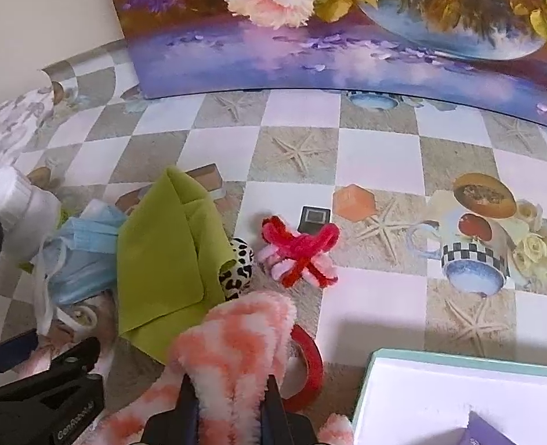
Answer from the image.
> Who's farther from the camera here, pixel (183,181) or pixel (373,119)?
pixel (373,119)
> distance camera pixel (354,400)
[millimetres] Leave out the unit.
178
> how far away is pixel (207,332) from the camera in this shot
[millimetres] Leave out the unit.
112
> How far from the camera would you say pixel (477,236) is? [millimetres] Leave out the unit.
218
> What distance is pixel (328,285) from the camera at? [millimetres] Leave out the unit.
213
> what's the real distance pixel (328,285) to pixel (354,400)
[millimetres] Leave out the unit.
70
